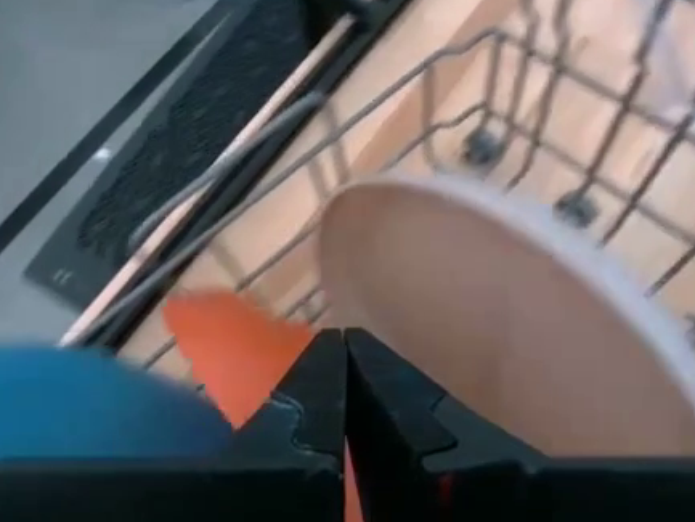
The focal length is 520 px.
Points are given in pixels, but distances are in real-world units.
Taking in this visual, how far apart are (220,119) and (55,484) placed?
70.5 cm

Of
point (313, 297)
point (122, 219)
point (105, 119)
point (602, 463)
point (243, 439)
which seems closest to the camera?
point (602, 463)

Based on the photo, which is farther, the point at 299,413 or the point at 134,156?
the point at 134,156

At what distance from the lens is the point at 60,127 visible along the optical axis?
149.1 centimetres

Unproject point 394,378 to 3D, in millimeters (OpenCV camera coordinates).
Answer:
(7, 18, 82)

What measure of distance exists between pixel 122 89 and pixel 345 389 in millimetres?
1702

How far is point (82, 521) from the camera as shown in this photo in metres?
0.034

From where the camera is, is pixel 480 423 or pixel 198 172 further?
pixel 198 172

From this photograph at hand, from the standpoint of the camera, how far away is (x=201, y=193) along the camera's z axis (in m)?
0.387

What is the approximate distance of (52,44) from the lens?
5.386 ft

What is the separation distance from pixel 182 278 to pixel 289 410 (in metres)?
0.323

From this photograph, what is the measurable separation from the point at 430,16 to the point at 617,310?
377 millimetres

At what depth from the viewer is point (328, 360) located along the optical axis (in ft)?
0.285

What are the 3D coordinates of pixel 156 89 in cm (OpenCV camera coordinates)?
(-57.6, -51.7, 152.0)

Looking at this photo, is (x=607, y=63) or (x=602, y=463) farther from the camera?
(x=607, y=63)

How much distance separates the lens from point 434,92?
0.426 meters

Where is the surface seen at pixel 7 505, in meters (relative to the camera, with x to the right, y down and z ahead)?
(-0.024, 0.017, 0.033)

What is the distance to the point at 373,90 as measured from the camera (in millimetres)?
429

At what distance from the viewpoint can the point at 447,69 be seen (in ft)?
1.423

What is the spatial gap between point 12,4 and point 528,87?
202.9cm

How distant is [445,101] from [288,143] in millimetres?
129

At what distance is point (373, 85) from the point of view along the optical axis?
43.2 centimetres

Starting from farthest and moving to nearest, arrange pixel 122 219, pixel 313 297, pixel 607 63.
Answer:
pixel 122 219, pixel 607 63, pixel 313 297
